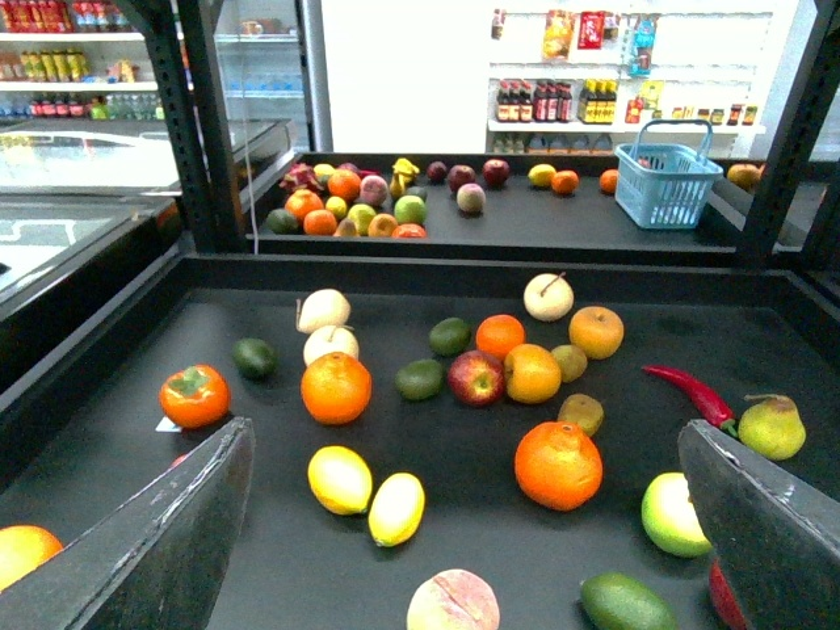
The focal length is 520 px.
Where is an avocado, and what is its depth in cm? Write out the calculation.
Pixel: (628, 603)
Edge pixels: (580, 601), (664, 601)
Span in the image = 664 - 580 = 84 px
Real span ≈ 7.5 cm
Depth = focal length × real span / span in the image = 520 × 7.5 / 84 = 46.4 cm
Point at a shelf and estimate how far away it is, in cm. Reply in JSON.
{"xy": [512, 565], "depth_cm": 56.1}
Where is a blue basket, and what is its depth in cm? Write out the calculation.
Pixel: (670, 183)
Edge pixels: (618, 174), (722, 174)
Span in the image = 722 - 618 = 104 px
Real span ≈ 29.2 cm
Depth = focal length × real span / span in the image = 520 × 29.2 / 104 = 146.0 cm
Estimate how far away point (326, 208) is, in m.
1.599
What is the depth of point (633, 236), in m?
1.443
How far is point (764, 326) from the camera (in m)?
0.982
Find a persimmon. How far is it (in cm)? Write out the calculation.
Pixel: (194, 397)
Edge pixels: (184, 369), (206, 425)
Span in the image = √((206 - 184)² + (425 - 369)²) = 60 px
Real span ≈ 8.4 cm
Depth = focal length × real span / span in the image = 520 × 8.4 / 60 = 72.8 cm
